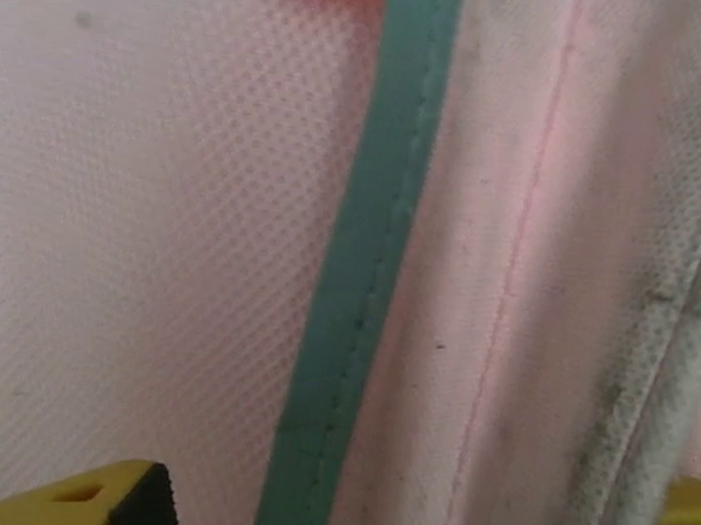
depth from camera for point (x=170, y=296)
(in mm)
106 mm or so.
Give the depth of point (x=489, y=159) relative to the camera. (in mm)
I'd estimate 87 mm.
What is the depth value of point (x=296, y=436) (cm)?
9.2 cm or so.
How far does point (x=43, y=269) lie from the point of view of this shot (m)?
Estimated at 0.115 m.
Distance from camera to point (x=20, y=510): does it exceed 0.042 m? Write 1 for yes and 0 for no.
1
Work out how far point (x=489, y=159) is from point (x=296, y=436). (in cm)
approx 4.7 cm
